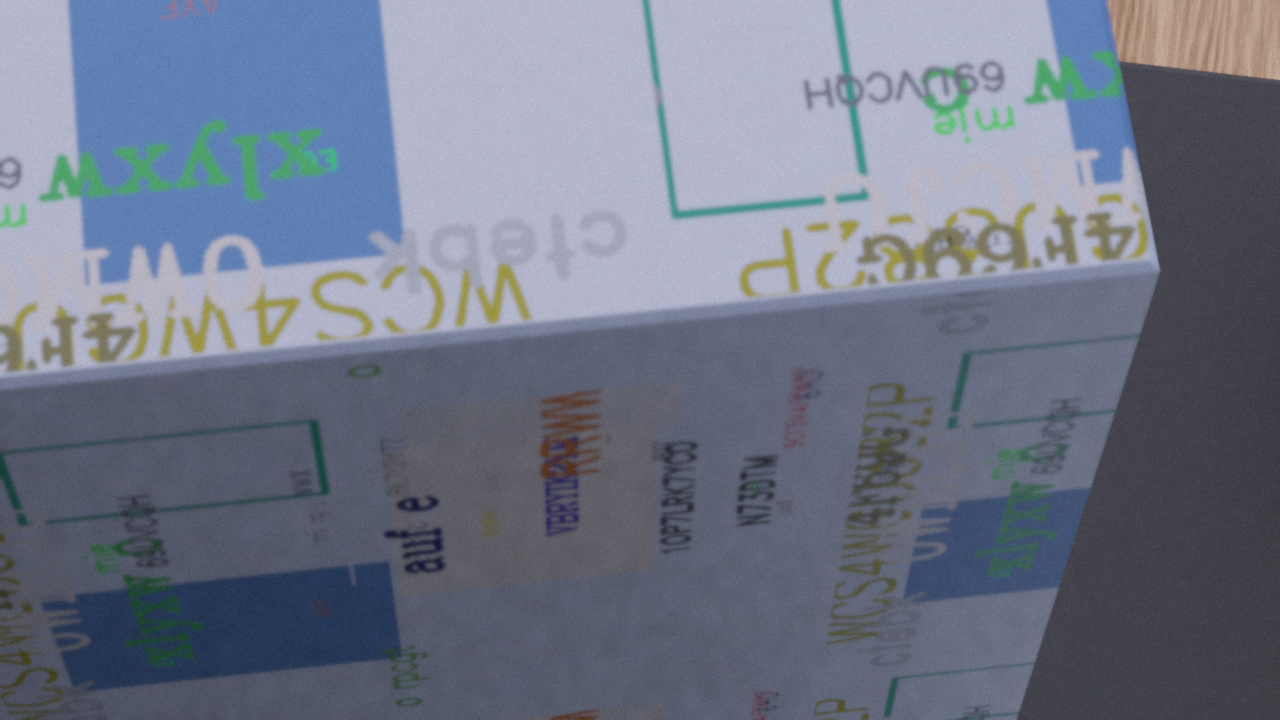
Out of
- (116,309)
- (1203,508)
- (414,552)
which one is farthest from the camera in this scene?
(1203,508)

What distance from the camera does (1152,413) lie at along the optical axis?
0.54 m

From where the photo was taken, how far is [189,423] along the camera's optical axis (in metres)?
0.31

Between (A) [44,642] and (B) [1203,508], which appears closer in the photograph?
(A) [44,642]

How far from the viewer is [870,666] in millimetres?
385

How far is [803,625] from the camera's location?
37.1cm

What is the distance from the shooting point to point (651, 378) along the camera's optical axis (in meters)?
0.31

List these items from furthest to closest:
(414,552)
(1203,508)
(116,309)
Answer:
(1203,508) > (414,552) > (116,309)

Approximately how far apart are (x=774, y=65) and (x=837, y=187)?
12 millimetres

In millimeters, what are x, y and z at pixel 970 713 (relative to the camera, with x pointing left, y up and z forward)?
(-36, -38, 403)

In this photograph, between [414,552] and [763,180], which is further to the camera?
[414,552]

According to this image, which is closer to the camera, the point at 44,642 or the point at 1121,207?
the point at 1121,207

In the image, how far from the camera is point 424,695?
0.38 meters

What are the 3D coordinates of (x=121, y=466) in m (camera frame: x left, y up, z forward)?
(0.044, -0.009, 0.316)

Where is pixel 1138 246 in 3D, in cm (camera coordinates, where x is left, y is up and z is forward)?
(-4.1, 0.9, 30.5)

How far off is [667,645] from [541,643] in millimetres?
13

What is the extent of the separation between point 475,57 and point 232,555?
2.17 inches

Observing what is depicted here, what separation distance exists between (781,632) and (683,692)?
1.8cm

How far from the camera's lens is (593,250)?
30.4cm

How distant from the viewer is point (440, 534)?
33.8 centimetres

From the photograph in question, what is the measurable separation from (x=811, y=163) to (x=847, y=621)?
78 millimetres

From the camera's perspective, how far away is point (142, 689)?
36.6 centimetres

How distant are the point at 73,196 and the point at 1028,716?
0.25 metres
